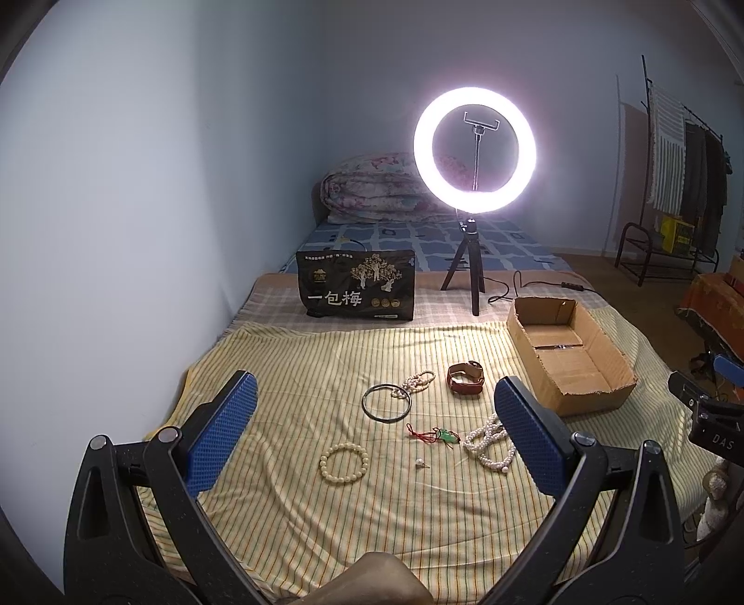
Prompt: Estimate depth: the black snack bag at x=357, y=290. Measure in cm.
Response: Its depth is about 57.5cm.

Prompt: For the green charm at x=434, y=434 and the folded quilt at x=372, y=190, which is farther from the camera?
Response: The folded quilt is more distant.

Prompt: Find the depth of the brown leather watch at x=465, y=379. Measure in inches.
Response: 16.9in, roughly.

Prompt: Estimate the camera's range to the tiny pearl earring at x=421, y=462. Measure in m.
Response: 0.304m from the camera.

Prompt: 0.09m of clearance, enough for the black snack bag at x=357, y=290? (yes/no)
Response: No

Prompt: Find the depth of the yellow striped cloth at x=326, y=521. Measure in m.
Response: Estimated at 0.238m.

